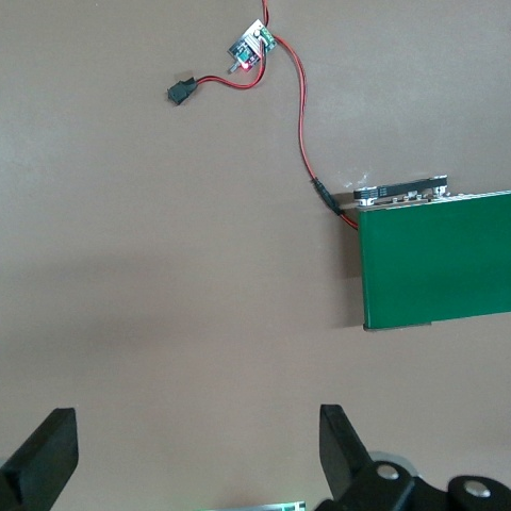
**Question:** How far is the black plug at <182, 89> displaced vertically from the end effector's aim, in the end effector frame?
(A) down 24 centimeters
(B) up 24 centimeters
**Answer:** (B) up 24 centimeters

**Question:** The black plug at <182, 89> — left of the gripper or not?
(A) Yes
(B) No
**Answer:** (A) Yes

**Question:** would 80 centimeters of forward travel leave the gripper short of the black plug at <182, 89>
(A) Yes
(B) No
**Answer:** (B) No

